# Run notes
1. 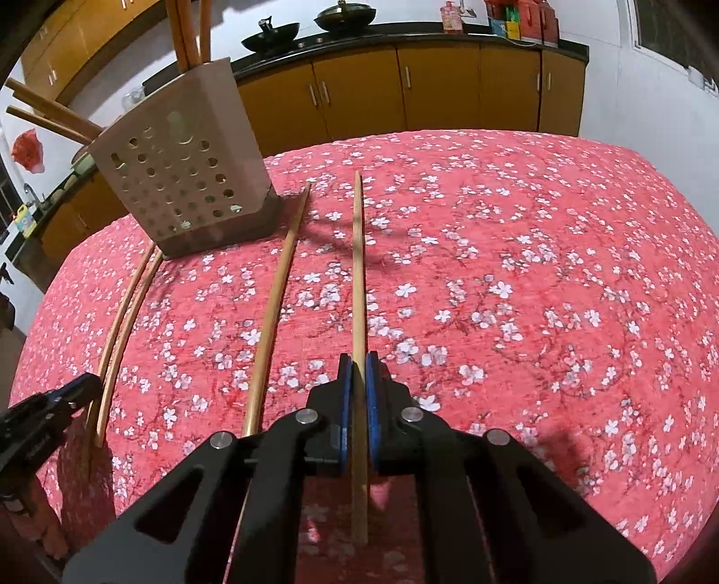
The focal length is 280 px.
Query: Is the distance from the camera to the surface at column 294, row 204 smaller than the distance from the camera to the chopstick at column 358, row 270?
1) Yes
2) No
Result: 2
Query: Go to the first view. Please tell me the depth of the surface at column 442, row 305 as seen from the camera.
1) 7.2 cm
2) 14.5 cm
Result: 2
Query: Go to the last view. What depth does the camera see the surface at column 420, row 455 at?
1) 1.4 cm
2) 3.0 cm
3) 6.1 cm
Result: 3
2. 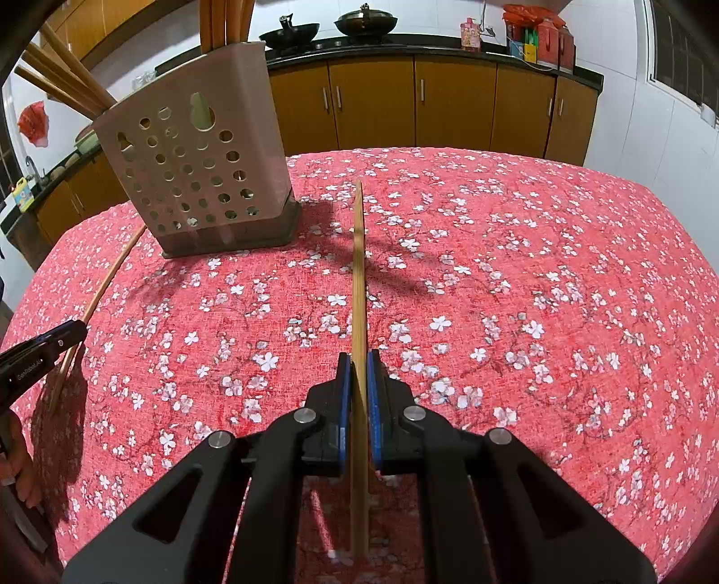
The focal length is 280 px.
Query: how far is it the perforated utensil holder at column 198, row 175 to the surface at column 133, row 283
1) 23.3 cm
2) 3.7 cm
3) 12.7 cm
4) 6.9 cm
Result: 3
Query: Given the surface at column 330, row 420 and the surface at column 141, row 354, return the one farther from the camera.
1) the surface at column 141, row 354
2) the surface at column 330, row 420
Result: 1
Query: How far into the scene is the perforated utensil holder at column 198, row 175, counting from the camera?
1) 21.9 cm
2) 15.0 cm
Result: 2
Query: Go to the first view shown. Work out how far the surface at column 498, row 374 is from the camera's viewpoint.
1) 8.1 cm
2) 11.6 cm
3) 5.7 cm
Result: 2
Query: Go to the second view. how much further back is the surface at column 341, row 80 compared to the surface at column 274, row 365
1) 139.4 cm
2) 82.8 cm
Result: 2
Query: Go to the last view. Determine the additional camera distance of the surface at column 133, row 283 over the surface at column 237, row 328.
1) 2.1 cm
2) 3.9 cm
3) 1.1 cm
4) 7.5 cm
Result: 2
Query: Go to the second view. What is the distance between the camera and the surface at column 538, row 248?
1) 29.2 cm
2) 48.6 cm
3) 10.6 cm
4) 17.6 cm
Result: 4
